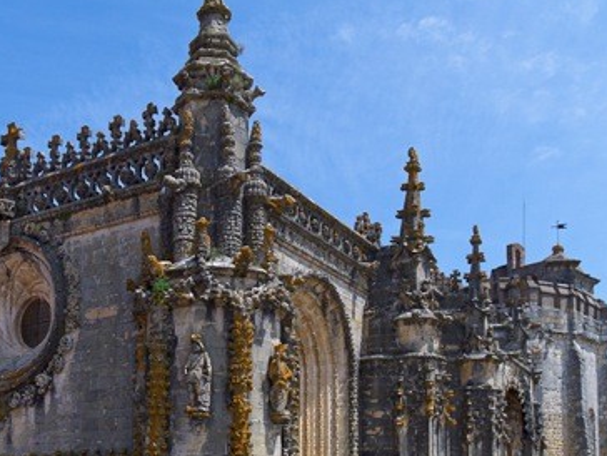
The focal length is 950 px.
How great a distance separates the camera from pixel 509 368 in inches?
1185

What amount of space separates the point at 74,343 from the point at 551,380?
3234 centimetres

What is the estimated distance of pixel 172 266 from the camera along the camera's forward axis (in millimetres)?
16381

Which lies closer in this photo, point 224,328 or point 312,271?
point 224,328

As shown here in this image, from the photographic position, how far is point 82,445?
58.6 ft

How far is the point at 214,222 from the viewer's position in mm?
17197

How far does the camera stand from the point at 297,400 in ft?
57.6

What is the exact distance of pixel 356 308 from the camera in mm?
23253

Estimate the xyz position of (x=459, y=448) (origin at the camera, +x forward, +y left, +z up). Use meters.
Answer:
(25.19, -4.10, -5.80)

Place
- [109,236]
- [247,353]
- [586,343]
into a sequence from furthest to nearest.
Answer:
[586,343] → [109,236] → [247,353]

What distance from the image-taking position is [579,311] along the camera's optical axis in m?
48.4

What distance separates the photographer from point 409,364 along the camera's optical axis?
880 inches

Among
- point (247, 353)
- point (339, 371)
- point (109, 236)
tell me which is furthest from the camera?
point (339, 371)

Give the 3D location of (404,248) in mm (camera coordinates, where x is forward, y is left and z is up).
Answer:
(23875, -2501, -502)

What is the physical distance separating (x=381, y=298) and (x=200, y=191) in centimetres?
791

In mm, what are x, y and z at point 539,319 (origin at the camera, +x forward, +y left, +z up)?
(46987, -11457, -4476)

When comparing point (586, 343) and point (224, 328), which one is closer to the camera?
point (224, 328)

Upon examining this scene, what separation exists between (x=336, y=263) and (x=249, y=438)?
746 centimetres

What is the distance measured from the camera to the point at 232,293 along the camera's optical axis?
52.3 feet

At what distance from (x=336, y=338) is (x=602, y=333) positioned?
31.8m

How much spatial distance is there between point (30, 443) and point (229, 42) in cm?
887

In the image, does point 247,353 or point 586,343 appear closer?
point 247,353

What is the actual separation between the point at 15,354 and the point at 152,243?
5049 millimetres
